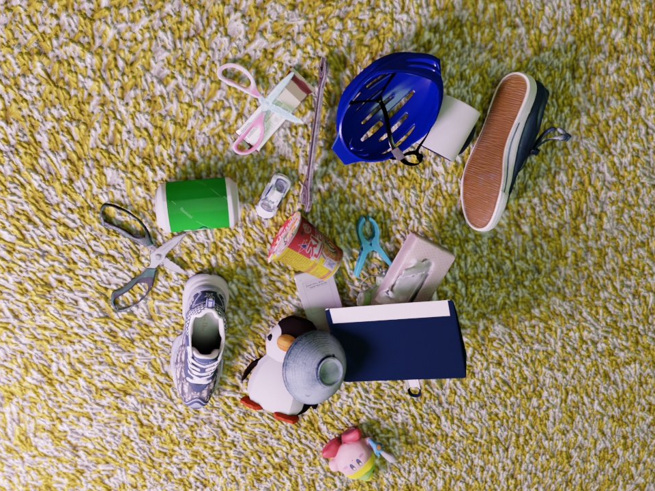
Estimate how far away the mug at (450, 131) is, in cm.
114.1
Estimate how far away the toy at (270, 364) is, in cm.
120.7
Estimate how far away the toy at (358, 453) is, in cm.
132.1
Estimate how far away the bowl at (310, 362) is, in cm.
112.9
